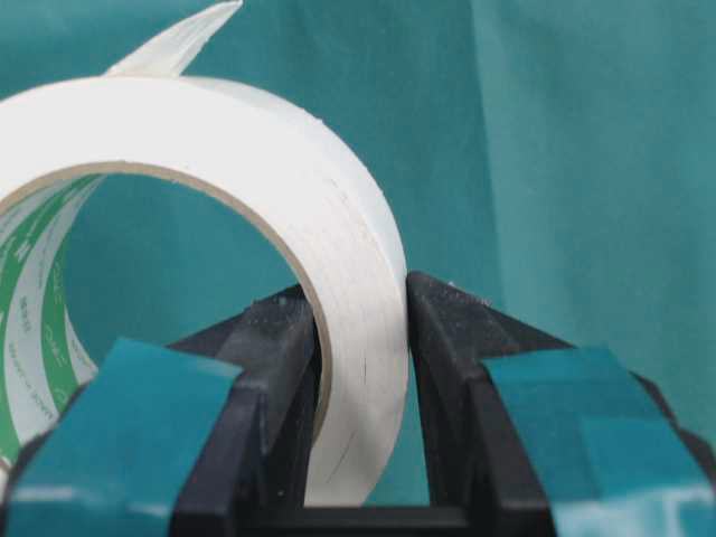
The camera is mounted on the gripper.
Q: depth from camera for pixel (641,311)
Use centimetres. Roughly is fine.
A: 30cm
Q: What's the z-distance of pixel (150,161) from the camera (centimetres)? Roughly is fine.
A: 12cm
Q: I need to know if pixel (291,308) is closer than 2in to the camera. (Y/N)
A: N
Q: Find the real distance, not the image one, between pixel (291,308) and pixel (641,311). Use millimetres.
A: 219mm
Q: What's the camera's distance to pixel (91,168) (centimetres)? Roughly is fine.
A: 12cm
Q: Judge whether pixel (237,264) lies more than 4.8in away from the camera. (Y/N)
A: Y
